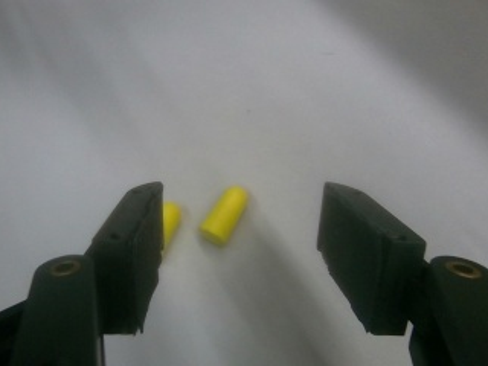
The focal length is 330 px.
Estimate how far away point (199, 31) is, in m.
0.19
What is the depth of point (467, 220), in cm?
13.3
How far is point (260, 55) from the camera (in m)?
0.18
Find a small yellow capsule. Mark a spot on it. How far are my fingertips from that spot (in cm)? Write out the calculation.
Where the fingertips would meet: at (237, 202), depth: about 11.2 cm
Small yellow capsule: at (217, 226), depth: about 12.8 cm
Forward = object depth - fingertip depth = 12.8 - 11.2 = 1.6 cm
Right of the fingertips: about -0.7 cm
Down from the fingertips: about 1.0 cm
Straight-line distance = sqrt(forward^2 + right^2 + down^2) = sqrt(1.6^2 + (-0.7)^2 + 1.0^2) = 2.0 cm
